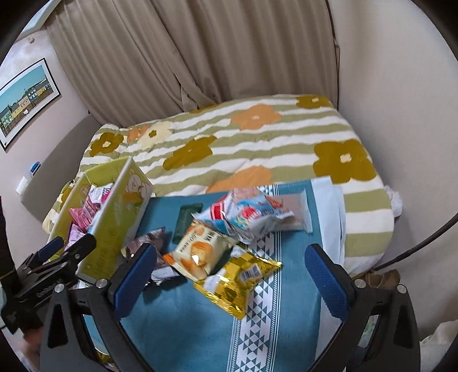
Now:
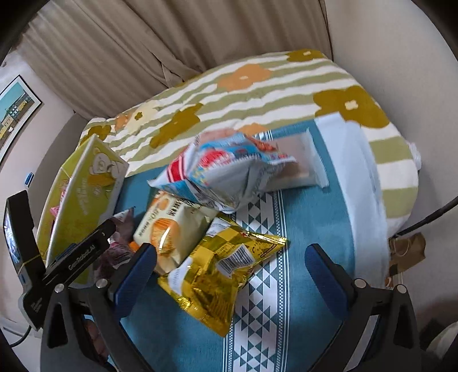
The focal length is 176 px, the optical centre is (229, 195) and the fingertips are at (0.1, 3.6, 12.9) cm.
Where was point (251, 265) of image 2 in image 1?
[258, 277]
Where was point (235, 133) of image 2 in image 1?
[259, 193]
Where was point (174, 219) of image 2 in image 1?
[210, 243]
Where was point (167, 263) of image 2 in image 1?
[201, 272]
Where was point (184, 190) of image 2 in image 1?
[221, 226]
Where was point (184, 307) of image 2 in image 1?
[214, 301]
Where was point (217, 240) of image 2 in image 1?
[241, 260]
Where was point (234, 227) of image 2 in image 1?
[249, 252]
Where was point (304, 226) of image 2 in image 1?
[294, 256]
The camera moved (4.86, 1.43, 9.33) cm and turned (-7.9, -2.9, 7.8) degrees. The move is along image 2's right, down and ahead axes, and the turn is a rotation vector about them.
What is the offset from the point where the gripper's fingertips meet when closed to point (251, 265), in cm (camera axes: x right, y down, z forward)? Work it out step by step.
Match in image 1: (258, 277)
Lens distortion: too large to triangulate
Estimated depth ≈ 15.4 cm
Right of the camera ≈ 2.1 cm
Down from the camera ≈ 6.5 cm
From the fingertips = (right, down, depth) − fingertips = (2.1, 6.5, 15.4) − (0.1, 3.6, 12.9) = (2.0, 2.9, 2.5) cm
Would closing now pinch that exact spot? no
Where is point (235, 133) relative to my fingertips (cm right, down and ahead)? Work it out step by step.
Match in image 1: (259, 193)
Lens distortion: small
Corrected for the turn = (259, 193) rotated by (7.9, 2.9, -7.8) degrees = (266, 164)
Parallax in x = 266 − 235 = 31 px
Pixels from centre = 266 − 229 = 37 px
Depth = (focal length × move right − pixels from centre × move ahead) ÷ parallax = (176 × 4.86 − 37 × 9.33) ÷ 31 = (855.36 − 345.21) ÷ 31 = 510.15 ÷ 31 = 16.5 cm
Right of the camera ≈ 0.6 cm
Down from the camera ≈ -6.1 cm
From the fingertips = (right, down, depth) − fingertips = (0.6, -6.1, 16.5) − (0.1, 3.6, 12.9) = (0.5, -9.7, 3.6) cm
Would closing now pinch that exact spot? no
